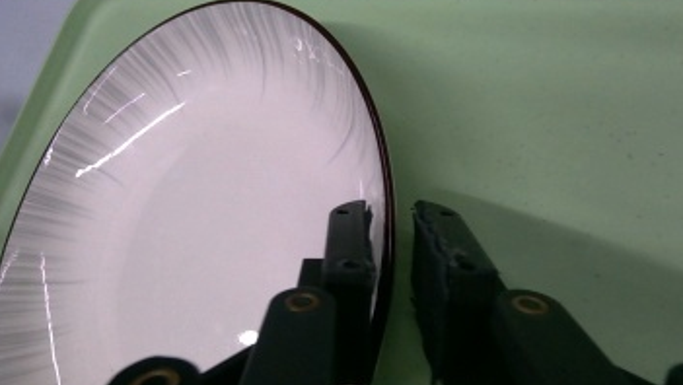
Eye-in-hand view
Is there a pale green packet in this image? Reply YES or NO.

NO

tray visible? Reply YES or NO.

YES

Is point (643, 183) nearer than 24 centimeters to the camera or not? Reply YES or NO.

YES

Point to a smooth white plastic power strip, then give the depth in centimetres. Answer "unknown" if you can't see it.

unknown

what depth is the plate at (178, 253) at
(Unit: centimetres) Reply in plain English. Answer "unknown" if you can't see it.

16.6 centimeters, roughly.

